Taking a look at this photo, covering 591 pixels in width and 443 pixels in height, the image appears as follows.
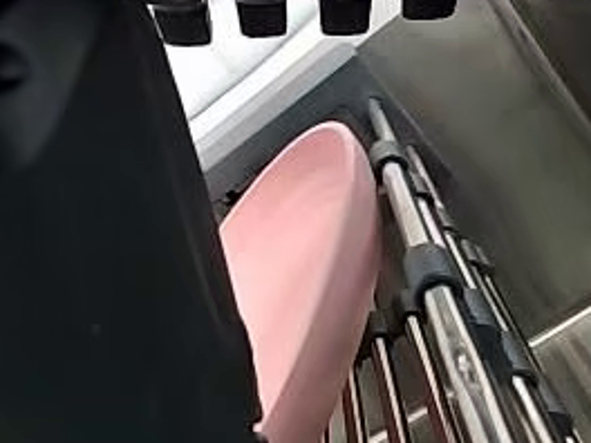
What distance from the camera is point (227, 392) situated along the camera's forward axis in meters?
0.076

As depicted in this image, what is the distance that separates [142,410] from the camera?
0.214 feet

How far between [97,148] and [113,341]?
17mm

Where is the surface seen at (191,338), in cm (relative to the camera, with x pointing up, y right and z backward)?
(-1.2, -1.0, -6.9)

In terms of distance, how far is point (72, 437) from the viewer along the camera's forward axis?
0.061 meters

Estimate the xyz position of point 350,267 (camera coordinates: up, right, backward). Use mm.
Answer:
(-13, 16, -197)

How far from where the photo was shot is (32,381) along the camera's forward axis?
0.058 metres

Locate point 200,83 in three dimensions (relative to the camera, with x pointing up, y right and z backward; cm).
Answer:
(9.8, -6.8, -47.3)

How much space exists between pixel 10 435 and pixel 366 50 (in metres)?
0.300

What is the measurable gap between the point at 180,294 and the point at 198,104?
42.5 cm

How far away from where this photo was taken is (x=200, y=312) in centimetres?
7.0

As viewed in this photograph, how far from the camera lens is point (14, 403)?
2.28 inches

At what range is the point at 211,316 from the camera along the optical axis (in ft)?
0.235

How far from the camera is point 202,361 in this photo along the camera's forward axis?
0.234 ft

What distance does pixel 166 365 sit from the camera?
0.067 meters
